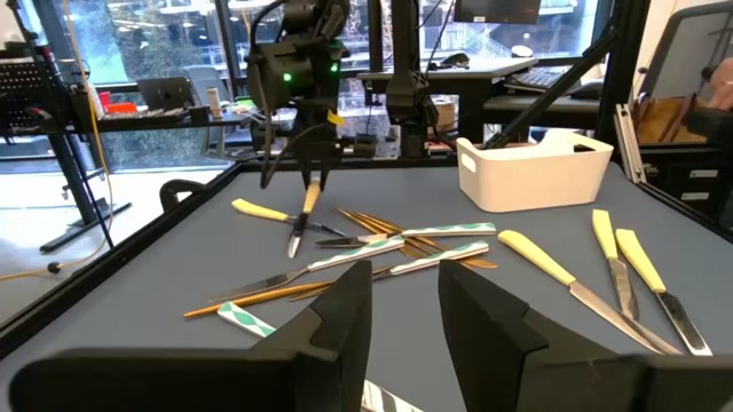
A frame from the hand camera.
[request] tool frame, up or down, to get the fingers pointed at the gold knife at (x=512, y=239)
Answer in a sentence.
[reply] In the gripper's frame, pointing straight at the gold knife at (x=512, y=239) requires the gripper to move down.
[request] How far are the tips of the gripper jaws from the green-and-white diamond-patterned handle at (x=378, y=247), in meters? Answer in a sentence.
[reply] The green-and-white diamond-patterned handle at (x=378, y=247) lies roughly 0.33 meters from the fingertips.
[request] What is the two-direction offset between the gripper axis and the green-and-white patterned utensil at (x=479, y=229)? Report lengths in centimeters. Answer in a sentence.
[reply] Aligning the claw with the green-and-white patterned utensil at (x=479, y=229) in gripper coordinates takes 13 centimeters to the right and 13 centimeters down.
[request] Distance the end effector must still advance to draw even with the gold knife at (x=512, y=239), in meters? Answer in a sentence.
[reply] Moving straight along its axis, the tool tip reaches the level of the gold knife at (x=512, y=239) after 0.30 meters.
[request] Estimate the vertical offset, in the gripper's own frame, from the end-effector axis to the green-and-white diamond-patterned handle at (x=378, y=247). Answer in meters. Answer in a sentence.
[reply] For the arm to point straight at the green-and-white diamond-patterned handle at (x=378, y=247), its up/down shift in the gripper frame is 0.14 meters down.
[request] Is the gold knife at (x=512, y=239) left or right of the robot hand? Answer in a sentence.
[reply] With respect to the fingers, the gold knife at (x=512, y=239) is located on the right.
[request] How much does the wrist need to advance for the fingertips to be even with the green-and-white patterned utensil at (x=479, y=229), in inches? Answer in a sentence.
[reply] The remaining forward travel before the fingers are even with the green-and-white patterned utensil at (x=479, y=229) is 13 inches.
